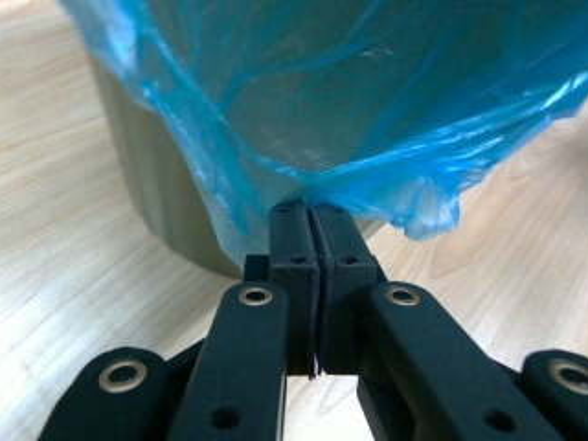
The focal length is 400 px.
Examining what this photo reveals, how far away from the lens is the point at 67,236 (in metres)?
0.202

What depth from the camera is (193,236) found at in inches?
7.50

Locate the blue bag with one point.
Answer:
(357, 83)

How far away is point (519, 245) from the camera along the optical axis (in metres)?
0.282

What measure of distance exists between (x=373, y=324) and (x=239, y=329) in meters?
0.024

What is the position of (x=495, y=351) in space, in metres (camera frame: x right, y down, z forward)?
(0.113, 0.074, 0.232)

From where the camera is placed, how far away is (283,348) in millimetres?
61

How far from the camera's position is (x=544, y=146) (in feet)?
1.156

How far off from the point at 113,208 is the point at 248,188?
129 mm

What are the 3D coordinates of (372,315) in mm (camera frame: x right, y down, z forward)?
(14, 17, 73)

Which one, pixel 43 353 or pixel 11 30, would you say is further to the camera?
pixel 11 30

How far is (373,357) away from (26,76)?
28.5 cm

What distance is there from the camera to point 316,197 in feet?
0.394

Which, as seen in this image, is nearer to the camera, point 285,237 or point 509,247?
point 285,237

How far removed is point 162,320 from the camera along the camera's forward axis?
0.193 m

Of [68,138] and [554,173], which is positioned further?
[554,173]

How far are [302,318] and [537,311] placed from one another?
0.232 metres

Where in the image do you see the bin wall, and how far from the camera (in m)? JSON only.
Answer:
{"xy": [157, 184], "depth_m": 0.168}

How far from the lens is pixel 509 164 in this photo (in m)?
0.326
